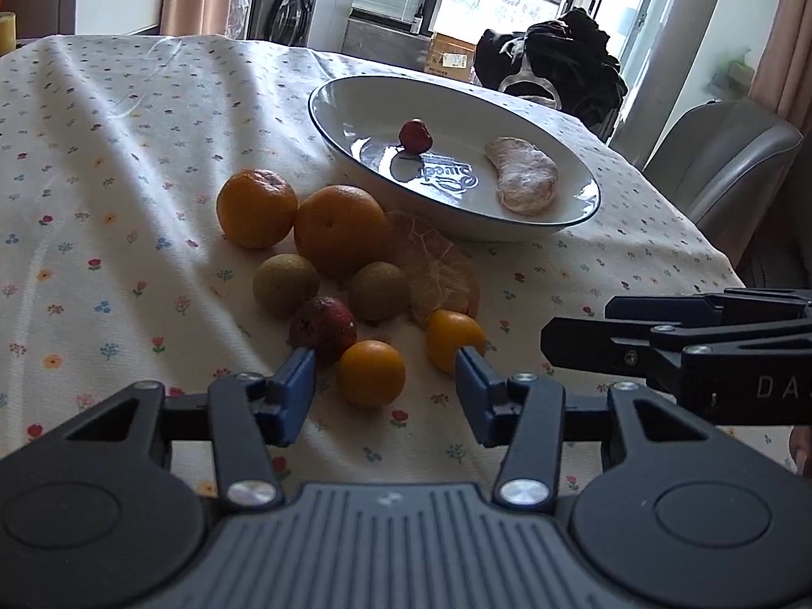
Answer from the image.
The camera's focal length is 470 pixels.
**Leave the leftmost of the two items and take the other. Which one gets taken, the small orange fruit seen at x=255, y=205 or the small dark red fruit seen at x=416, y=138?**
the small dark red fruit

**Would the small orange fruit seen at x=255, y=205 be right of centre in a horizontally flipped copy of this image?**
yes

